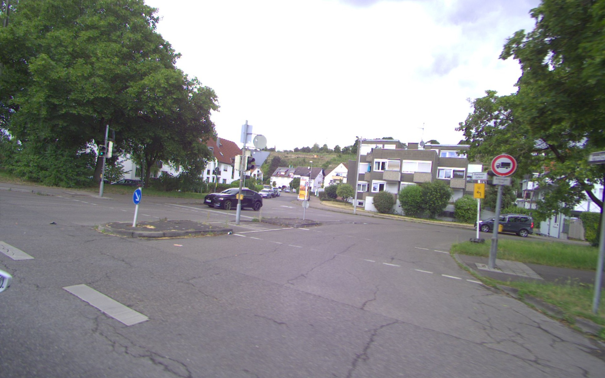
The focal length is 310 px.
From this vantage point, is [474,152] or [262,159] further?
[474,152]

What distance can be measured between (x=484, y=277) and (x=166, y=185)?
85.7ft

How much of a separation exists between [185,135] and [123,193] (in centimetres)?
539

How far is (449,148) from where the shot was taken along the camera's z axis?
148 ft

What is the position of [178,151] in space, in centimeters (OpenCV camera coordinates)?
(-866, -308, 2156)

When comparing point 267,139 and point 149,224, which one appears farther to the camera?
point 267,139

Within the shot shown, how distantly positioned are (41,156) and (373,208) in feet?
109

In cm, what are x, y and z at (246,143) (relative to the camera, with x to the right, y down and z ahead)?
(-234, -213, 1271)

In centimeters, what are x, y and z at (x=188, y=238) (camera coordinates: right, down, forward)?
(-313, 108, 842)

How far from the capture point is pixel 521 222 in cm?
2615

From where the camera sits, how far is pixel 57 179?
18318 millimetres

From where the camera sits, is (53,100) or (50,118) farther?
(50,118)

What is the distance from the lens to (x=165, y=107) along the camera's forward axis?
705 inches

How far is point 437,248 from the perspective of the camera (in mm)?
11878

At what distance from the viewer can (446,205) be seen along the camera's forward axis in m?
34.3

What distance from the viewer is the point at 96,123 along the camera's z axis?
19.8 metres

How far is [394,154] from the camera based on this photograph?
40633mm

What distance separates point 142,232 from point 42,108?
1302 centimetres

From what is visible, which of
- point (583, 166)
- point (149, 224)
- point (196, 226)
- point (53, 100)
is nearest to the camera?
point (149, 224)

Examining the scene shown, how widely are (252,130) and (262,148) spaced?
2.61 feet

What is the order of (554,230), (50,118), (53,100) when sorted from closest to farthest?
(53,100)
(50,118)
(554,230)

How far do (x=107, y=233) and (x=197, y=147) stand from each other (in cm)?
1800

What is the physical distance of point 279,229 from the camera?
1285 cm
